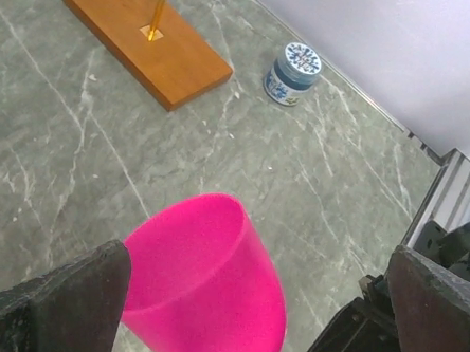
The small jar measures 6.1 cm across.
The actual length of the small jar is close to 8.9 cm.
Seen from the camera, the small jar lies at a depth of 63.6 cm.
